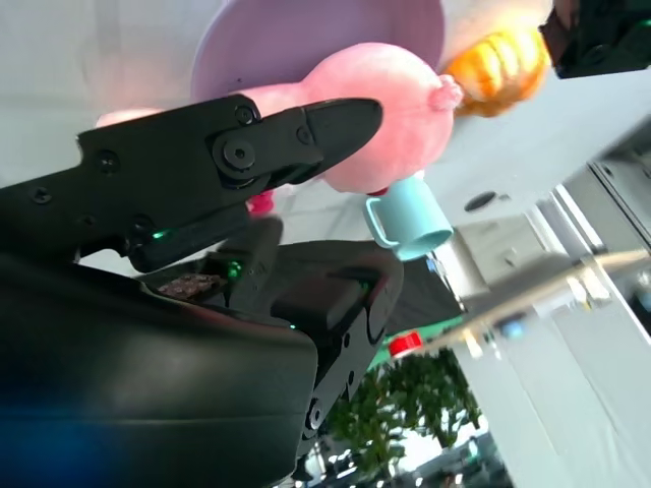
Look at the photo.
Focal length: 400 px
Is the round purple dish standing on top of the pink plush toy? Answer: No, it isn't.
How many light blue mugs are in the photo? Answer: There is one light blue mug.
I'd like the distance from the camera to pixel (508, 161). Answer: 61.3cm.
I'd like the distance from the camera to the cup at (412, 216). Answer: 45.9cm.
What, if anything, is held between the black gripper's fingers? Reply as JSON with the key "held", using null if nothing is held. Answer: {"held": null}
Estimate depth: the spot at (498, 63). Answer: 32.1cm.
